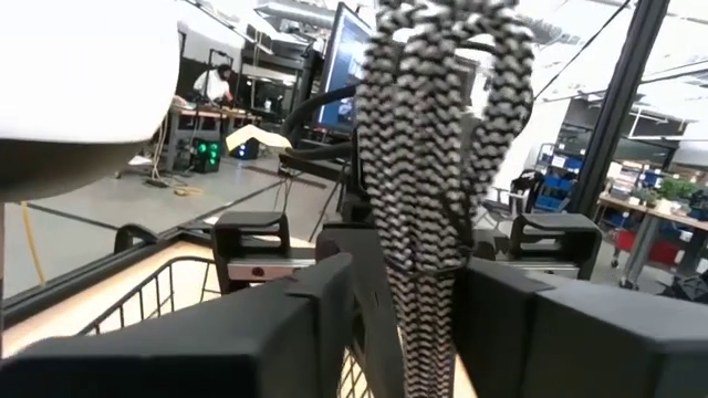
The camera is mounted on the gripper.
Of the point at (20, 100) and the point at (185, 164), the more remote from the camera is the point at (185, 164).
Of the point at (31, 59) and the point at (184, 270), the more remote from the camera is the point at (184, 270).
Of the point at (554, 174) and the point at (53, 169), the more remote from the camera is the point at (554, 174).
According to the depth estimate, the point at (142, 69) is 21.2 cm from the camera.
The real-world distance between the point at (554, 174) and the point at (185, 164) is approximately 484.2 cm.
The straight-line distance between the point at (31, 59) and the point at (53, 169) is 5.8 cm.
